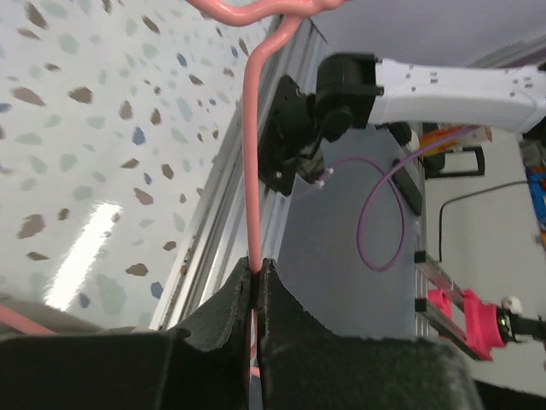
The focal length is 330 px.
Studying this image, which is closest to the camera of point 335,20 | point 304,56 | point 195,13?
point 195,13

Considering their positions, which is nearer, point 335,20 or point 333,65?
point 333,65

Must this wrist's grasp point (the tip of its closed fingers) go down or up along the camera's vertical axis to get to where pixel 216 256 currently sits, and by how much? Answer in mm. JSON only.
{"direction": "down", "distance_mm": 28}

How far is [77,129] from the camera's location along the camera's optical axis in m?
0.278

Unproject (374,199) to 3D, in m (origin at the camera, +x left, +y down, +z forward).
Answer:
(-0.196, -0.017, 0.677)

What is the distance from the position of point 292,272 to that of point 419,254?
1.469 feet

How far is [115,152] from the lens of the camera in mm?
298

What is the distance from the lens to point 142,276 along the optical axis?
0.291 m

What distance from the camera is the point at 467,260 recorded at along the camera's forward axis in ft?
6.838

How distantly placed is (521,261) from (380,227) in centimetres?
177.4

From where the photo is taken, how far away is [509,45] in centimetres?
60.2

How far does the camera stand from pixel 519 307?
85.7 centimetres

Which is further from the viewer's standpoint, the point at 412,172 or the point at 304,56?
the point at 412,172

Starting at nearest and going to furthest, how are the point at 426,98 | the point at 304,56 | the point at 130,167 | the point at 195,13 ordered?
the point at 130,167, the point at 426,98, the point at 195,13, the point at 304,56

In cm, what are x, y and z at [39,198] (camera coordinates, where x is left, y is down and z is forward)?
(17.9, -0.7, 24.6)

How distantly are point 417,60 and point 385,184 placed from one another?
26.0 centimetres

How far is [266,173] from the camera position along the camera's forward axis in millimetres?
434

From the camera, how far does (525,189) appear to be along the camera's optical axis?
2163mm

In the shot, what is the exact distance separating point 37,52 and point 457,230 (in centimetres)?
243.9

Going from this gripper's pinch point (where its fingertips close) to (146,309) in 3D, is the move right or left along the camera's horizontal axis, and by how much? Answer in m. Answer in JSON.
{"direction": "left", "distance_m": 0.107}

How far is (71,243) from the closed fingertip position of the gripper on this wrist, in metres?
0.186

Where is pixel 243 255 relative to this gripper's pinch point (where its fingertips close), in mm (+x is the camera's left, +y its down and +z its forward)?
(32, 31, 235)

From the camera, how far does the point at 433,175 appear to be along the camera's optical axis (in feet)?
4.668

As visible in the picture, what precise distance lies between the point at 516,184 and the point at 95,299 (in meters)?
2.630

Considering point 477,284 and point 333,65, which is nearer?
point 333,65

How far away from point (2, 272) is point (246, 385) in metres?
0.233

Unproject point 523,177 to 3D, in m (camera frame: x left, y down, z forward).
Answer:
(-1.651, -0.205, 2.217)
